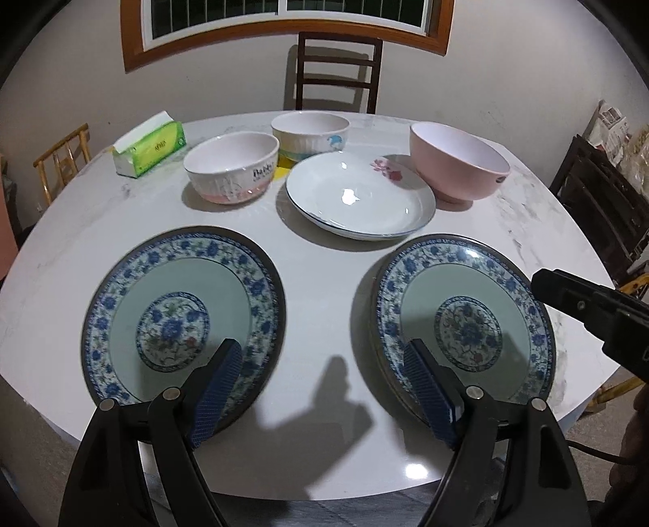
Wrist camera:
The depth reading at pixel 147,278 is 7.8 inches.
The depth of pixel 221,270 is 8.2 inches.
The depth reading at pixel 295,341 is 7.2 inches.
